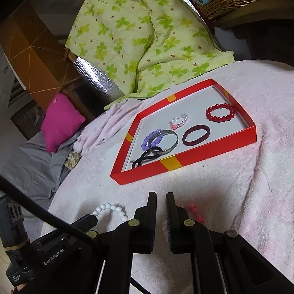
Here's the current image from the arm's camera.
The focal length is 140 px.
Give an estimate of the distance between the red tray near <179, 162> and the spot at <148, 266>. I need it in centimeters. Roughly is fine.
16
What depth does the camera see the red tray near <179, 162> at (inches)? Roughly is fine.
8
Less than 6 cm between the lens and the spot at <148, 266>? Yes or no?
no
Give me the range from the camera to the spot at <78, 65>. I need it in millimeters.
921
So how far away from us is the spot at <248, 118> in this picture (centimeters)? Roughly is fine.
17
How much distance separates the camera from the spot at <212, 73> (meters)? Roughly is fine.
0.47
